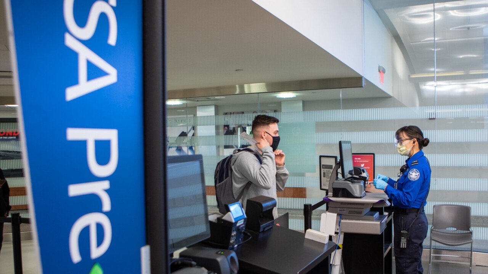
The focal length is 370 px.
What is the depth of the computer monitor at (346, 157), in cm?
354.9
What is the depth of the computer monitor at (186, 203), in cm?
142.2
